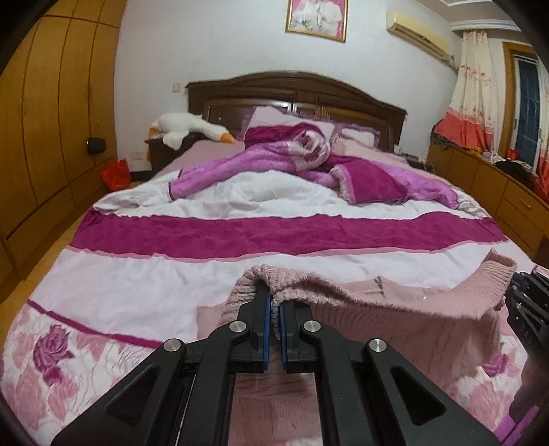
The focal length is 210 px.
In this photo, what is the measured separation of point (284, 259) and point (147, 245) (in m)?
0.307

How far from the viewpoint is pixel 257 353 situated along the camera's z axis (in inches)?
2.56

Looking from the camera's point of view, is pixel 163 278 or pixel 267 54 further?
pixel 267 54

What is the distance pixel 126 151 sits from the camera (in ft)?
5.841

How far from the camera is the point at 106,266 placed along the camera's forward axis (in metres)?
0.340

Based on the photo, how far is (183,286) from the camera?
0.328 metres

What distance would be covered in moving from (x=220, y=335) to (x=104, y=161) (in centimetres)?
237.4

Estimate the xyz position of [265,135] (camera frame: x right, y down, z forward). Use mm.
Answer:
(-43, -437, 910)

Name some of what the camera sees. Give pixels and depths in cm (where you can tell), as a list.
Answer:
- pink knit sweater (395, 302)
- bedspread (137, 274): 33.4 cm

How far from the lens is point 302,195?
63.5cm

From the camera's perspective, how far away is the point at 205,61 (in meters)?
1.369

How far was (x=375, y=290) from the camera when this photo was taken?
0.339 m

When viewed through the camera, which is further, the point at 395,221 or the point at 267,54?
the point at 267,54

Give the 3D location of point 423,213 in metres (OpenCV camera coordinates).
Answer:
(0.512, -0.055, 0.592)

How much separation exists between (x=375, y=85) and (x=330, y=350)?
2266 millimetres

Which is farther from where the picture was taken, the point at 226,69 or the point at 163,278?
the point at 226,69

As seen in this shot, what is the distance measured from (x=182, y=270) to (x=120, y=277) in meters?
0.132

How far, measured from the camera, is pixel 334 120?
163.1cm
